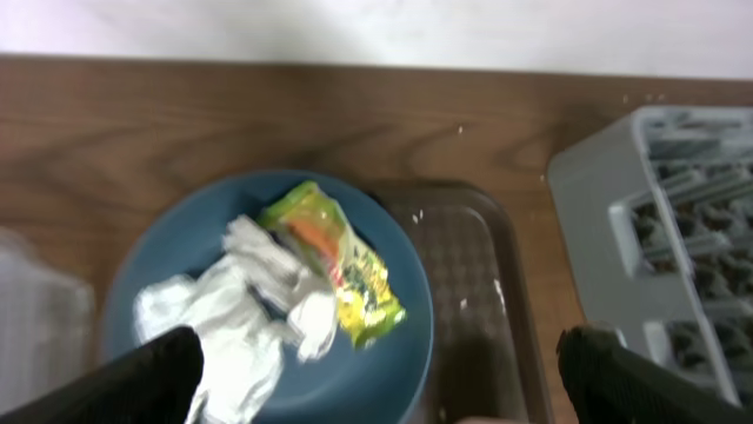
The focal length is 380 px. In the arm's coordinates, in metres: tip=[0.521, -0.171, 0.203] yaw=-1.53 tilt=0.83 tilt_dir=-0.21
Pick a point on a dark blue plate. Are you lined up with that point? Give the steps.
Dark blue plate: pixel (354, 388)
Where the gripper would land if it went straight down: (310, 347)
Offset right in the image ≈ 0.037 m
Offset up in the image ≈ -0.027 m
Image right, in the arm's axes = (cos(yaw), sin(yaw)) = (cos(-1.53), sin(-1.53)) = (0.041, -0.999)
Image up, in the arm's axes = (-sin(yaw), cos(yaw)) = (0.999, 0.041)
Move = offset right × image right + offset up × image up = 0.037 × (0.041, -0.999) + (-0.027) × (0.999, 0.041) = (-0.025, -0.038) m
Target = tip + move = (0.521, -0.171) + (-0.025, -0.038) = (0.496, -0.209) m
Length of the move = √((-0.025)² + (-0.038)²) = 0.045 m
Lined up (within 0.02 m)? 0.045 ≥ 0.02, so no
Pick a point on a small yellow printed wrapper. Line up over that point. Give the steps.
Small yellow printed wrapper: pixel (307, 219)
Where the gripper would land if it went straight down: (310, 347)
Offset right in the image ≈ -0.006 m
Offset up in the image ≈ 0.086 m
Image right, in the arm's axes = (cos(yaw), sin(yaw)) = (cos(-1.53), sin(-1.53)) = (0.041, -0.999)
Image up, in the arm's axes = (-sin(yaw), cos(yaw)) = (0.999, 0.041)
Move = offset right × image right + offset up × image up = -0.006 × (0.041, -0.999) + 0.086 × (0.999, 0.041) = (0.086, 0.010) m
Target = tip + move = (0.521, -0.171) + (0.086, 0.010) = (0.607, -0.161) m
Length of the move = √(0.086² + 0.010²) = 0.087 m
Lined up before moving (within 0.02 m)? 0.087 ≥ 0.02, so no
